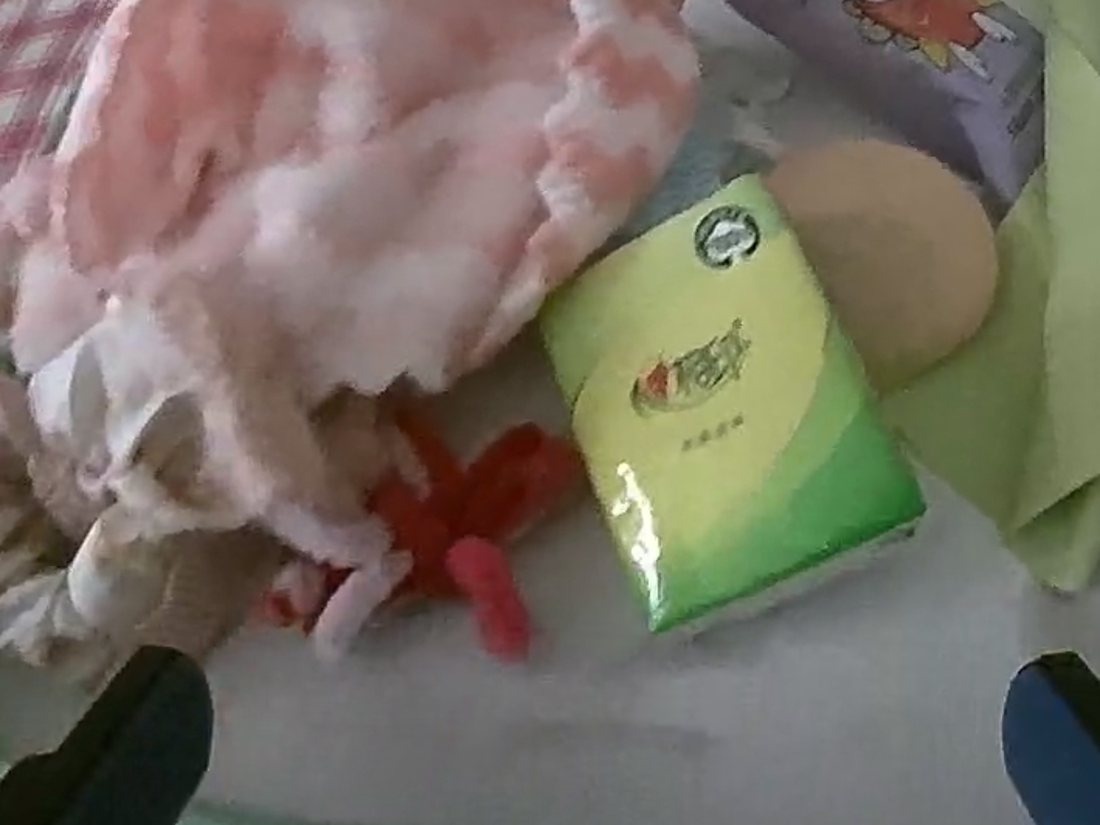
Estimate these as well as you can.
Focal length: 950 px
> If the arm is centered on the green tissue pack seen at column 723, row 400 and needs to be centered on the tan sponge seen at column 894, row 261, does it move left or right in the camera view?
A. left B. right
B
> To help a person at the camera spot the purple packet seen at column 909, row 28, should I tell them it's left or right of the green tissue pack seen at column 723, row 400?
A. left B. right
B
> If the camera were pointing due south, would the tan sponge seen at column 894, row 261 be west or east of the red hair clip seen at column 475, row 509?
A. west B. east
A
